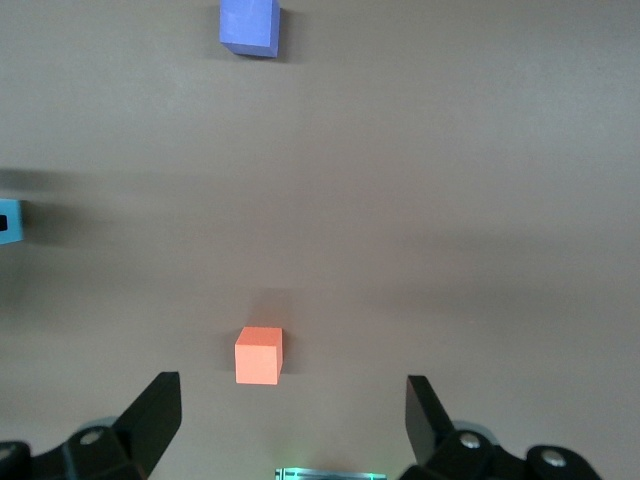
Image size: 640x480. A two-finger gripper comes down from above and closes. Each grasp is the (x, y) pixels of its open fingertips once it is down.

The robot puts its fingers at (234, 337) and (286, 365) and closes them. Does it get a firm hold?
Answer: Yes

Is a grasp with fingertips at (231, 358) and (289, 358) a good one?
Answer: Yes

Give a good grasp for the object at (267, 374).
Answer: [[231, 353], [288, 352]]

